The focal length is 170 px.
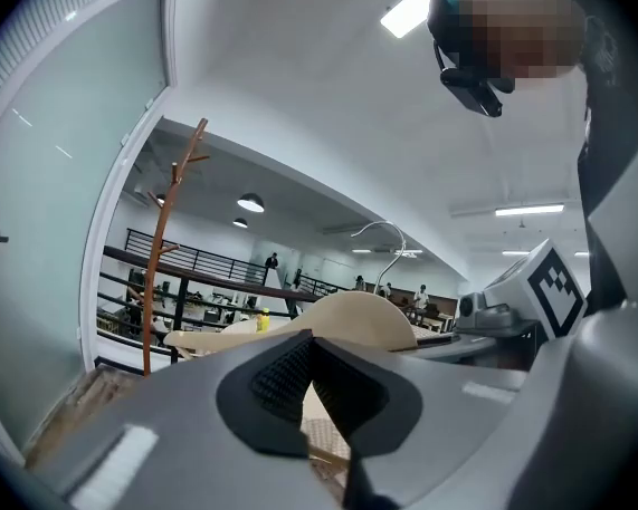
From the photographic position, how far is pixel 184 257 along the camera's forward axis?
5881mm

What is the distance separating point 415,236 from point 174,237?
26.539 ft

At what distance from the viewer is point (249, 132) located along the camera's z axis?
1.334m

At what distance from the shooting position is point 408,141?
2.482 metres

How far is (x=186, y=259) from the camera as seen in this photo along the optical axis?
5927 mm

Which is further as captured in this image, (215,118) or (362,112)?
(362,112)

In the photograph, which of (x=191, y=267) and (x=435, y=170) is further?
(x=191, y=267)

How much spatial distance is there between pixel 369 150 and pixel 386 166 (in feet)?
1.399

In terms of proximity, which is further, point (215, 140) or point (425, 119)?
point (425, 119)

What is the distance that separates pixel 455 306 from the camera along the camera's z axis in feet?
17.660

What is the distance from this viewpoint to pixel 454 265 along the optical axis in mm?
4137

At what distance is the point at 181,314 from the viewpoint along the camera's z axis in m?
1.152

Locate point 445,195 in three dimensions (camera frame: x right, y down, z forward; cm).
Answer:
(317.6, -147.5, 355.7)

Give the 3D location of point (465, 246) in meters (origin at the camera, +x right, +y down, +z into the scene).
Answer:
(5.227, -0.303, 4.965)

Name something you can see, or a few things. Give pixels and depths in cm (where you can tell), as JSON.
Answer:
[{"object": "black railing", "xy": [197, 265], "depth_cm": 610.7}, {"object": "brown branching coat rack", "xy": [162, 249]}]

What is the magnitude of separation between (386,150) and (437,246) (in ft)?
7.935

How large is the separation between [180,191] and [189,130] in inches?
235.79

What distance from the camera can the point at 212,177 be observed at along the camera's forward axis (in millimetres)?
4733
